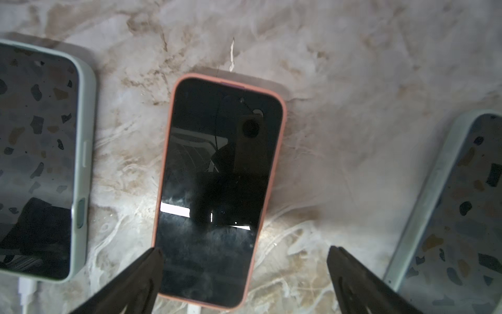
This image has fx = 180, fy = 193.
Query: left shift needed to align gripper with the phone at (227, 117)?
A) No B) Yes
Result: B
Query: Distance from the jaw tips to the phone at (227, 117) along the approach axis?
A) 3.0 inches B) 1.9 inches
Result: B
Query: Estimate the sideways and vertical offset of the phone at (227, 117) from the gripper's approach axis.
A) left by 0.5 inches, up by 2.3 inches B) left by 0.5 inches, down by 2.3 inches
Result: A
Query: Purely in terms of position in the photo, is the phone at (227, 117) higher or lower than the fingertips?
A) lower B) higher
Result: B
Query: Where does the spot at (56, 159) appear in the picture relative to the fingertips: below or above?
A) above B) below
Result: A
